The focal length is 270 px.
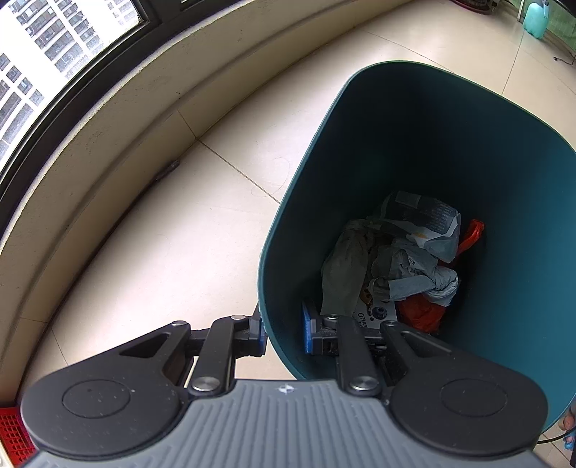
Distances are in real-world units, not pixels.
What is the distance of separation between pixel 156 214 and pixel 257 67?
1.303 feet

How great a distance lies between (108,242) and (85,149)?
214 mm

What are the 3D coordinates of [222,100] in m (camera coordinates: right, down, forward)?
(-0.150, -0.313, 0.526)

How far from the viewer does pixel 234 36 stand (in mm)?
434

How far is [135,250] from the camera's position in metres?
0.477

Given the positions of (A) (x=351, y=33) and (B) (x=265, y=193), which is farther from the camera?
(A) (x=351, y=33)

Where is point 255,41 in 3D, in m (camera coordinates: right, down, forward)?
(-0.079, -0.443, 0.476)

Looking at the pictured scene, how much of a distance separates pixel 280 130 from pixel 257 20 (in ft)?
0.893

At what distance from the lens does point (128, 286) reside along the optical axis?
45.7cm

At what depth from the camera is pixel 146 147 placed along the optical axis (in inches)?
18.26

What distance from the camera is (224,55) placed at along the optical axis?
1.485ft

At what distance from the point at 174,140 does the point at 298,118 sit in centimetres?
26.4

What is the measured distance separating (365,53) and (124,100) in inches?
23.01

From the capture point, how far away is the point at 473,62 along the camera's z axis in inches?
20.87

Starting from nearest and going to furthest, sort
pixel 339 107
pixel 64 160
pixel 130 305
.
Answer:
pixel 339 107 < pixel 64 160 < pixel 130 305

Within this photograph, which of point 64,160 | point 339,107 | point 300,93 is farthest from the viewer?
point 300,93

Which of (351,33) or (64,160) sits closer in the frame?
(64,160)

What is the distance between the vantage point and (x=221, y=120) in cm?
54.4

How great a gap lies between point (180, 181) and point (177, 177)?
0.013 m

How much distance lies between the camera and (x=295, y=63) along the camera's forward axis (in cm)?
57.3

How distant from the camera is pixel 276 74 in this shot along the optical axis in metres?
0.572

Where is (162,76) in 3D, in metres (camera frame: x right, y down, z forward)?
(-0.239, -0.309, 0.393)

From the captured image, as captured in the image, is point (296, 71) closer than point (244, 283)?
No
